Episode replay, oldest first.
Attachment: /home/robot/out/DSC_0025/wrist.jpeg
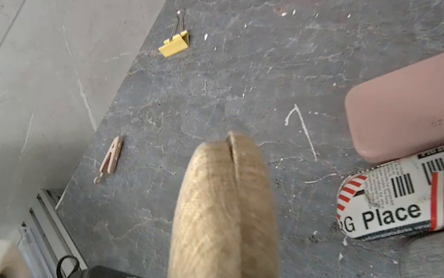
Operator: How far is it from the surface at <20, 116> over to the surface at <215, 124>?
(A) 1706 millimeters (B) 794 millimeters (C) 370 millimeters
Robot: C
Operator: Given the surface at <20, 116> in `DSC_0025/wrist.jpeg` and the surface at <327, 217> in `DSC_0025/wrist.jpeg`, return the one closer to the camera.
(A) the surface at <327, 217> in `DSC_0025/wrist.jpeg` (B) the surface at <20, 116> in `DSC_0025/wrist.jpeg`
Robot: A
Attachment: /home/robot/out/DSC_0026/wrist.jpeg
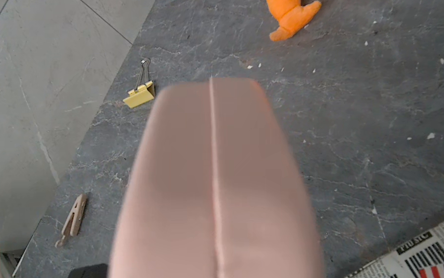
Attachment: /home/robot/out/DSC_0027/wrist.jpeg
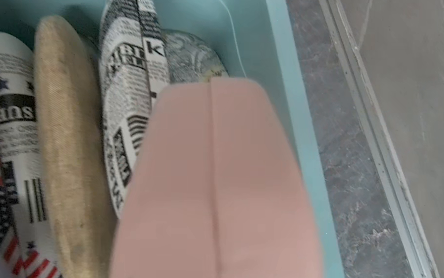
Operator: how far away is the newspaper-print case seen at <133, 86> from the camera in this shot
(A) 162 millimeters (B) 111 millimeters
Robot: A
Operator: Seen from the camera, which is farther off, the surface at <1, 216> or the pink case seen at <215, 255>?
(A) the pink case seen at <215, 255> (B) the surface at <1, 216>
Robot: B
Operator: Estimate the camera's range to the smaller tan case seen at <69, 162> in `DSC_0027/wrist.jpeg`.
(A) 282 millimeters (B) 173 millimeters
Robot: B
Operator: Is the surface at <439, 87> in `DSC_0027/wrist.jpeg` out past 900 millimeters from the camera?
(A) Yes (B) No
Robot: B
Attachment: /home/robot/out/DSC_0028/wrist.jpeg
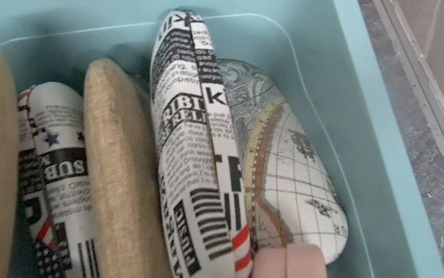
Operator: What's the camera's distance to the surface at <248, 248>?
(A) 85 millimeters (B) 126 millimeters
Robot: B
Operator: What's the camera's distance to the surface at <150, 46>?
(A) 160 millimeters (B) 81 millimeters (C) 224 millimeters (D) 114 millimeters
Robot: C
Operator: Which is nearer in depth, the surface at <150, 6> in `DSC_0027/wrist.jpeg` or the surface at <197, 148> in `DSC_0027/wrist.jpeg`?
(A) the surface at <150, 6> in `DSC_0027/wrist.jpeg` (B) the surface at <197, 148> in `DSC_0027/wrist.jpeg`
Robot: B
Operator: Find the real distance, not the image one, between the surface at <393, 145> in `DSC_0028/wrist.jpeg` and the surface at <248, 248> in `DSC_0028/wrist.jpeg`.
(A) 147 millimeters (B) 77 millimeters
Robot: B
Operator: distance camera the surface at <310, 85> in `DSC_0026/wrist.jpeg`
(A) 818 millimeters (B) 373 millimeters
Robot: B
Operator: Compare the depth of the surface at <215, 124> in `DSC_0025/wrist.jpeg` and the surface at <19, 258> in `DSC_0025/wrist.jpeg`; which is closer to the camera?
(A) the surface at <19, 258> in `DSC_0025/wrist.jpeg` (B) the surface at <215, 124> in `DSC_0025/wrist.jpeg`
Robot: A
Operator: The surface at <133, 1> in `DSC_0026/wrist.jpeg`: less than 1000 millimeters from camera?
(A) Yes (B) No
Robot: A
